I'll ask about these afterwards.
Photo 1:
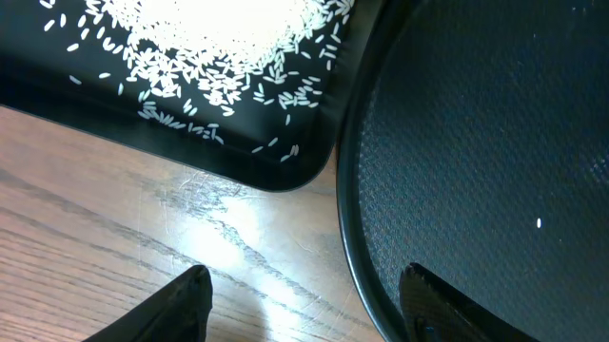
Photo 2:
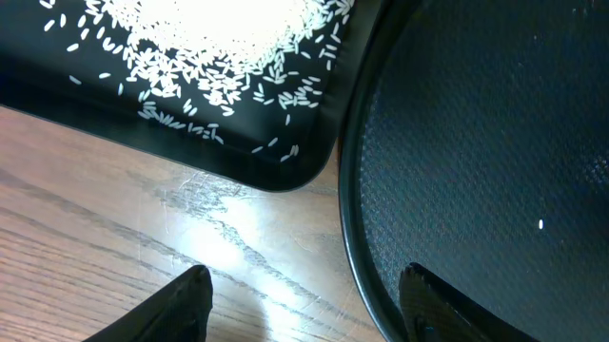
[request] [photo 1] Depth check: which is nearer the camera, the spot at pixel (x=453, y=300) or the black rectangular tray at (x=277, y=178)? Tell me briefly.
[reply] Pretty sure it's the spot at pixel (x=453, y=300).
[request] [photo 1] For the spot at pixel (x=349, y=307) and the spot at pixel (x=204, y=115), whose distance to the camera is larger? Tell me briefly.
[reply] My answer is the spot at pixel (x=349, y=307).
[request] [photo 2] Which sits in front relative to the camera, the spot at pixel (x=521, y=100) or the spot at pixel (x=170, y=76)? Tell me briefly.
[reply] Pretty sure it's the spot at pixel (x=170, y=76).
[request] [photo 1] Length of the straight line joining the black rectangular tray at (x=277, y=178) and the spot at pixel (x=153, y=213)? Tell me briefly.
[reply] Straight line: 8.5 cm.
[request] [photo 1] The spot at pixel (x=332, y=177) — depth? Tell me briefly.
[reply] Its depth is about 19.5 cm.
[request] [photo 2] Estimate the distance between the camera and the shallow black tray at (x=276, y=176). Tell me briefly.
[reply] Its depth is about 17.4 cm.
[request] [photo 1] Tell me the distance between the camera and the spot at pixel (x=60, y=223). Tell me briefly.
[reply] Somewhere near 18.8 cm.
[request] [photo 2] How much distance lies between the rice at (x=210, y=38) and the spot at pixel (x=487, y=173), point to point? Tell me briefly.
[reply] I'd say 18.5 cm.
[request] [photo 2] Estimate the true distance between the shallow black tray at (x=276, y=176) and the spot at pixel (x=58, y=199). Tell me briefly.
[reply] I get 13.5 cm.
